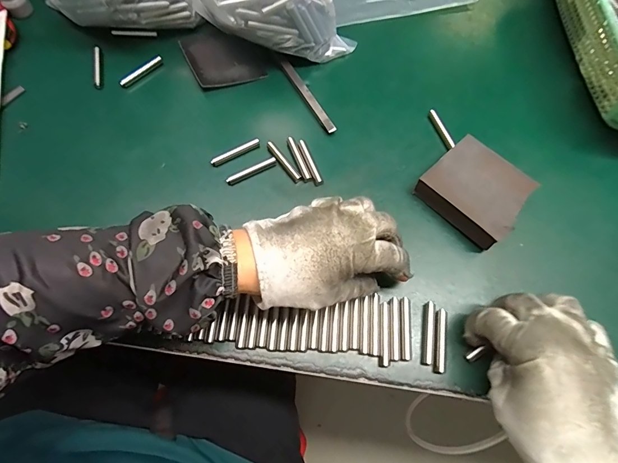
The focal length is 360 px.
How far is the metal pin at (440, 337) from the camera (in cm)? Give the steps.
Opposite edges: (441, 308), (439, 373)
Actual size ~ 5.1 cm
Size in pixels = sqrt((441 - 439)**2 + (373 - 308)**2) = 65 px
Distance from the camera = focal length * actual size / size in pixels = 360 * 5.1 / 65 = 28.2 cm
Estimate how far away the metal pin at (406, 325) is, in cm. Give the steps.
Opposite edges: (404, 297), (406, 361)
Actual size ~ 5.1 cm
Size in pixels = sqrt((406 - 404)**2 + (361 - 297)**2) = 64 px
Distance from the camera = focal length * actual size / size in pixels = 360 * 5.1 / 64 = 28.7 cm
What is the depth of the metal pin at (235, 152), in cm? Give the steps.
Opposite edges: (210, 164), (259, 141)
Actual size ~ 5.1 cm
Size in pixels = sqrt((259 - 210)**2 + (164 - 141)**2) = 54 px
Distance from the camera = focal length * actual size / size in pixels = 360 * 5.1 / 54 = 34.0 cm
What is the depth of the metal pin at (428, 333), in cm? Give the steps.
Opposite edges: (429, 301), (426, 365)
Actual size ~ 5.1 cm
Size in pixels = sqrt((429 - 426)**2 + (365 - 301)**2) = 64 px
Distance from the camera = focal length * actual size / size in pixels = 360 * 5.1 / 64 = 28.7 cm
